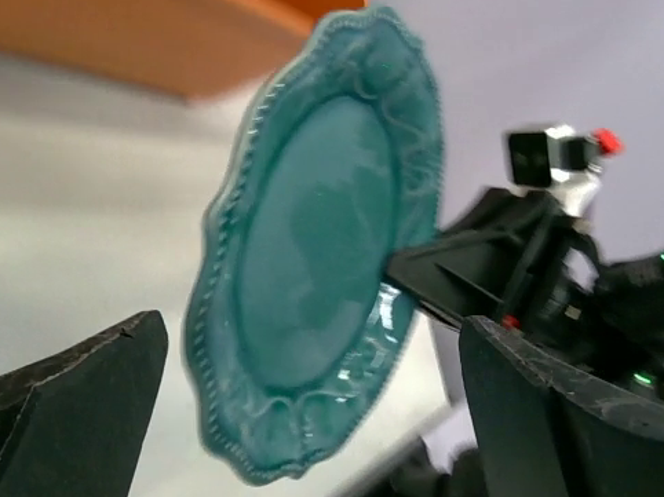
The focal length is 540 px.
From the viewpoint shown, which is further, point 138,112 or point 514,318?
point 138,112

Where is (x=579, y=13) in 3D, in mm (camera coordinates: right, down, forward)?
(350, -333, 769)

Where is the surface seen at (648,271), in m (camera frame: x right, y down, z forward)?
(0.207, 0.015, 0.351)

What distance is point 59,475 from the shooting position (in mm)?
93

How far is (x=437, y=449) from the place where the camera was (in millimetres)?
742

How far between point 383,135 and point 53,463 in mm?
214

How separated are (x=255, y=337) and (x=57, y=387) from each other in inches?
5.29

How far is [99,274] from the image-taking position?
385mm

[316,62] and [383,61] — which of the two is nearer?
[316,62]

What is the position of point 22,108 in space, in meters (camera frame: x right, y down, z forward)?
(-0.211, -0.096, 0.368)

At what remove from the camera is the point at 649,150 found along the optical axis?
0.729 m

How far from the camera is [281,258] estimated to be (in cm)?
23.0

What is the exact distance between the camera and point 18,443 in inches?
3.20

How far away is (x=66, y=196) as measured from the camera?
379 mm

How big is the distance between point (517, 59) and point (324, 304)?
0.691 metres

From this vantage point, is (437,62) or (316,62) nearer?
(316,62)

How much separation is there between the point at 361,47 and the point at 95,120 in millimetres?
277

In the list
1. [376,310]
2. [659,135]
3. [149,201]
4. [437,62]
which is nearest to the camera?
[376,310]

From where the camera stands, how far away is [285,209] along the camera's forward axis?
0.742ft

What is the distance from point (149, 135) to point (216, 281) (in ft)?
1.016

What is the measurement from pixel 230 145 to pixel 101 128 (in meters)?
0.149

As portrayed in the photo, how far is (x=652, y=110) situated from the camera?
0.726m

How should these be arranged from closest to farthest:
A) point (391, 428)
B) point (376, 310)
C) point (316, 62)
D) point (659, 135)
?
point (316, 62)
point (376, 310)
point (391, 428)
point (659, 135)
